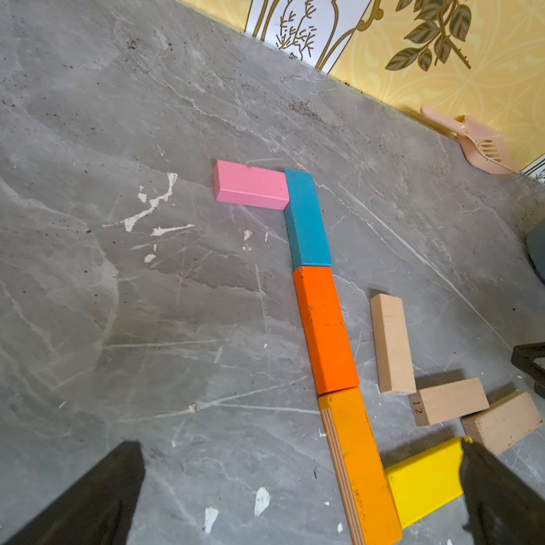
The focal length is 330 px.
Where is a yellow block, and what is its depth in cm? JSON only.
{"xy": [423, 478], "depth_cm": 22.3}
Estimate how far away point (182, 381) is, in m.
0.195
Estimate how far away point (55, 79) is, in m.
0.240
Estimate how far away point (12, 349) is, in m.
0.166
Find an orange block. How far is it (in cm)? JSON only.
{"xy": [375, 524], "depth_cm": 19.7}
